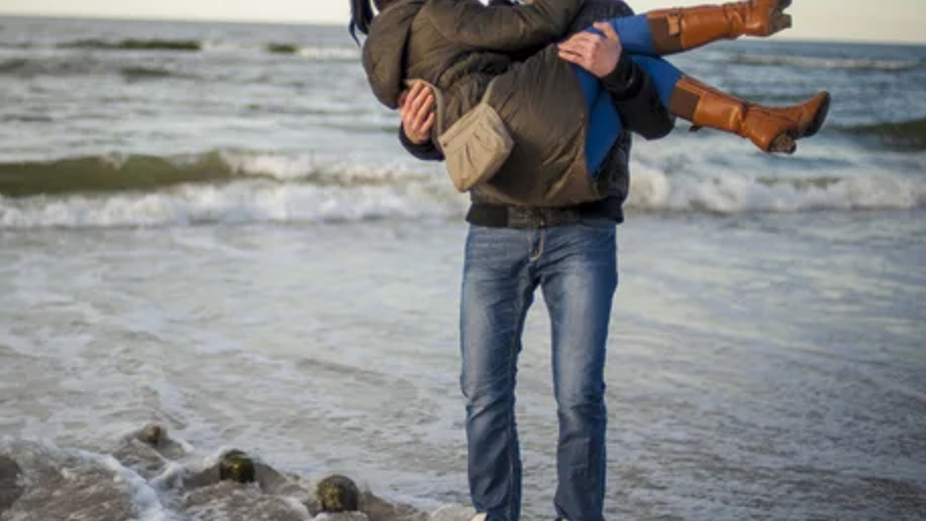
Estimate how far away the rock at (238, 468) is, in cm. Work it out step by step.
Edges: (216, 466), (255, 466)
Physical span: about 17.6 cm
Span in the image = 255 - 216 = 39 px
Focal length: about 1120 px
Distance = focal length * physical span / span in the image = 1120 * 17.6 / 39 = 505.4 cm
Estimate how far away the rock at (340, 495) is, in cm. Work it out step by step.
Edges: (315, 494), (360, 494)
Physical span: about 18.9 cm
Span in the image = 360 - 315 = 45 px
Distance = focal length * physical span / span in the image = 1120 * 18.9 / 45 = 470.4 cm
